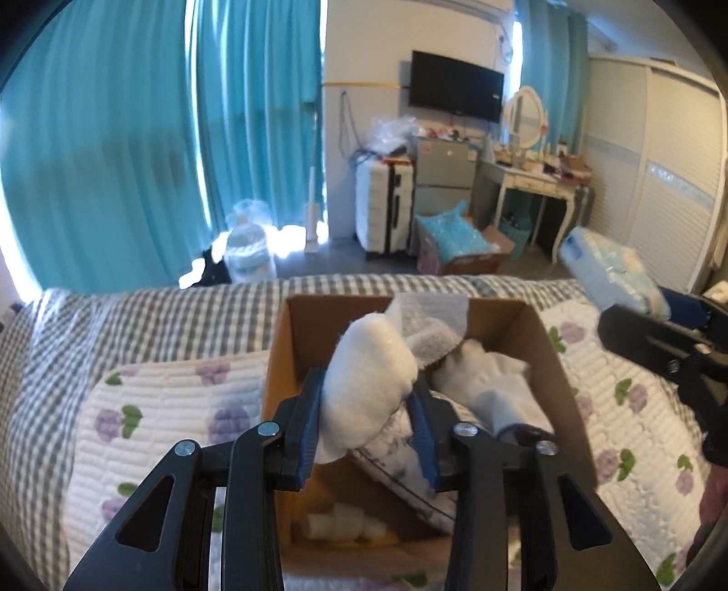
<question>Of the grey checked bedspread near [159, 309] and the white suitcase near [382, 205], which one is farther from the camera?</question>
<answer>the white suitcase</answer>
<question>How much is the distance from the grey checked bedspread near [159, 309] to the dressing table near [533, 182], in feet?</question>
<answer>6.4 ft</answer>
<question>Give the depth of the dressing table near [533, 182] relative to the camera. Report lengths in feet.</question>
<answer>4.7 ft</answer>
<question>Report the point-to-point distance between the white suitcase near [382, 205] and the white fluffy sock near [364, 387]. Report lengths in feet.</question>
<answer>5.1 ft</answer>
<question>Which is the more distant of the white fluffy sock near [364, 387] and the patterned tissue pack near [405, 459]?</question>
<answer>the patterned tissue pack</answer>
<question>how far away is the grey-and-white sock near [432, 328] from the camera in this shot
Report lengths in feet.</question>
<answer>0.4 ft</answer>
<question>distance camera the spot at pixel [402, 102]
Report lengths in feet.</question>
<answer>4.7 ft</answer>
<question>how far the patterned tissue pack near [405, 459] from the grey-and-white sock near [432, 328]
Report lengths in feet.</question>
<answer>0.4 ft</answer>
